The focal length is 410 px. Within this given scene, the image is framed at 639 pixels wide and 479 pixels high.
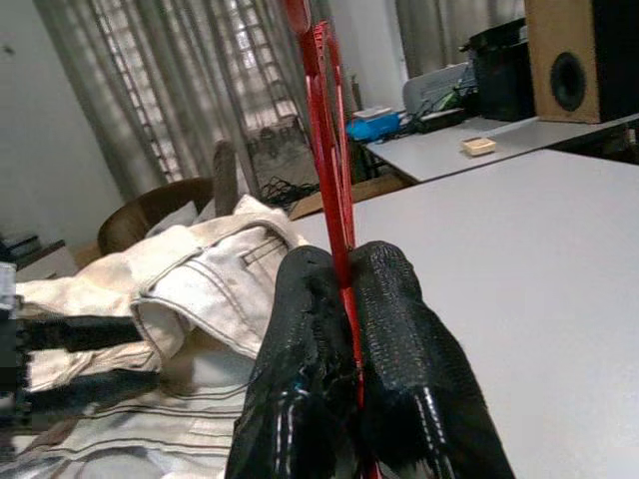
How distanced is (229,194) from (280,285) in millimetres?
1328

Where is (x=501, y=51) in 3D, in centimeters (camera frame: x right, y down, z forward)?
(42.3, -43.6, 93.1)

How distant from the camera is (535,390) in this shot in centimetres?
21.9

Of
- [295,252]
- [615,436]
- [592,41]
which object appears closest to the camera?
[295,252]

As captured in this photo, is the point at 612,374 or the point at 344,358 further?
the point at 612,374

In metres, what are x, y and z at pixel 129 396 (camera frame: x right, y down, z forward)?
(-0.122, 0.101, 0.258)

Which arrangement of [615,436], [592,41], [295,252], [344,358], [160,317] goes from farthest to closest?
1. [592,41]
2. [160,317]
3. [615,436]
4. [295,252]
5. [344,358]

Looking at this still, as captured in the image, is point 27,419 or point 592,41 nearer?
point 27,419

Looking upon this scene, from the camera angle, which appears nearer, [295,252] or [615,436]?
[295,252]

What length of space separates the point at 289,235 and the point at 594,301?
0.216 metres

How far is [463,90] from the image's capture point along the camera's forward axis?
4.093 ft

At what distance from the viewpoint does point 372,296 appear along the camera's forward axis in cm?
7.1

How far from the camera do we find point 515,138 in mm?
804

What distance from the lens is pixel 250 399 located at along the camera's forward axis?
0.059 metres

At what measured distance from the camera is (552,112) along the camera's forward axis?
836 mm

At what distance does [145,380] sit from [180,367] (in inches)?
0.99

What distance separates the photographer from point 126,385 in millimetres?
256

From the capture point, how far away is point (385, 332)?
0.206ft

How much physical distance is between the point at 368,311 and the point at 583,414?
0.192m

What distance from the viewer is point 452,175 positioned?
70.5cm

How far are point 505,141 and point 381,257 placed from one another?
2.729 feet

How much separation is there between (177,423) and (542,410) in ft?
0.667

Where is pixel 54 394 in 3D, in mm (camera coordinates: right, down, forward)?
(-152, 89, 231)
